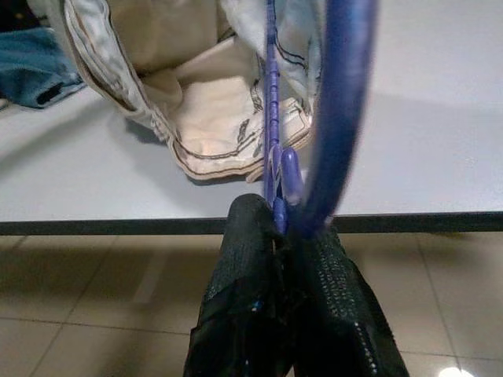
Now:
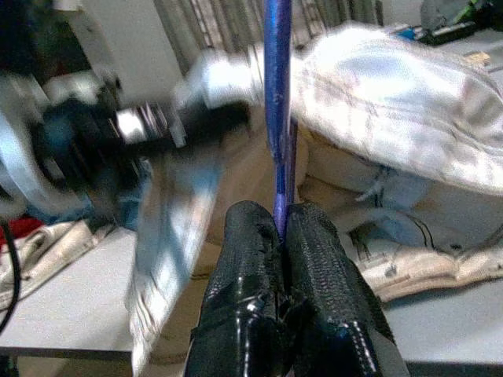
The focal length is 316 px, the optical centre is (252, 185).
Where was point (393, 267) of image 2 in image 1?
hidden
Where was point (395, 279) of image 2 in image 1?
hidden
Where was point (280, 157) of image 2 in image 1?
moved
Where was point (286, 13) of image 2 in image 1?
moved
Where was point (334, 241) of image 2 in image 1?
on the gripper
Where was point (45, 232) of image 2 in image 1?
out of view
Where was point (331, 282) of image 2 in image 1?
on the gripper
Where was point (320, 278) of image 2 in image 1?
on the gripper
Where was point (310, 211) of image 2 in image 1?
on the gripper
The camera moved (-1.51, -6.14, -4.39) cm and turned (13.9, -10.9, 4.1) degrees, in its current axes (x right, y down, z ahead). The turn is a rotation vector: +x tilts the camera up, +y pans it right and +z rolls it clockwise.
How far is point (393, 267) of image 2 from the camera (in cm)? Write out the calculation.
Match in image 1: hidden, so can't triangulate
Depth by eye ≈ 26.7 cm
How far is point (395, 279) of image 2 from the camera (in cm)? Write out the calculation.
Match in image 1: hidden, so can't triangulate
Depth by eye ≈ 25.8 cm
